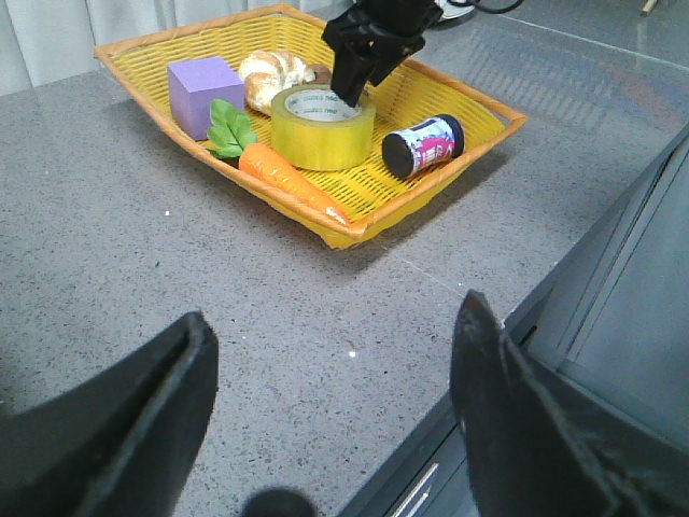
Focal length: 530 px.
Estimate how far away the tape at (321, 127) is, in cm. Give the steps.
Actual size ≈ 10.6 cm
Opposite edges: (271, 126), (374, 126)
Apparent size = 374 − 271 = 103 px
Distance = focal length × actual size ÷ apparent size = 530 × 10.6 ÷ 103 = 54.5 cm
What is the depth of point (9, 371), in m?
0.358
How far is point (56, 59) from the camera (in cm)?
68.3
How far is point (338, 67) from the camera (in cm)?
53.7
